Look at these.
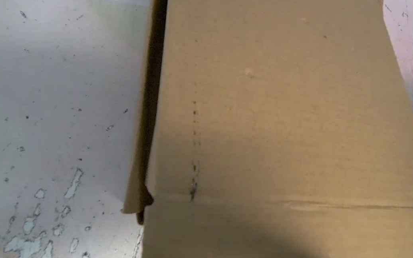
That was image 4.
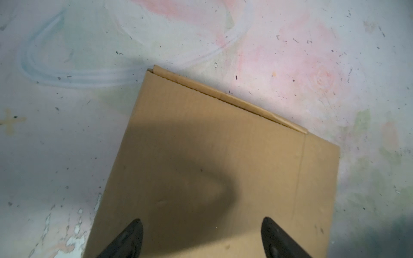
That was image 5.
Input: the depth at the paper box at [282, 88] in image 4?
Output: approximately 12.4 cm
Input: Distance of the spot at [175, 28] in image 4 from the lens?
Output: approximately 12.4 cm
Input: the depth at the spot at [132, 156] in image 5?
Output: approximately 10.5 cm
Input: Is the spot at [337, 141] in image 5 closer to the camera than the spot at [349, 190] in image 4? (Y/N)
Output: N
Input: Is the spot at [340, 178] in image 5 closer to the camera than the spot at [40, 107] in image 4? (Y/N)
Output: N
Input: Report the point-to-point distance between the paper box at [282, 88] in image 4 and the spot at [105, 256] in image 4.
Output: approximately 13.4 cm
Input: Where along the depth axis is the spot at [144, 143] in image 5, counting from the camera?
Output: approximately 10.7 cm
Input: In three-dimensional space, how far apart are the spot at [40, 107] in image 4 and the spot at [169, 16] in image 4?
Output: approximately 9.8 cm
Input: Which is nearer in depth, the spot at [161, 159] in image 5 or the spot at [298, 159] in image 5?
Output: the spot at [161, 159] in image 5
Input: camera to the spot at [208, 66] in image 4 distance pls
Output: approximately 11.9 cm
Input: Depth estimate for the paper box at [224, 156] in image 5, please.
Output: approximately 11.6 cm
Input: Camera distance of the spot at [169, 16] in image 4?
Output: approximately 12.7 cm
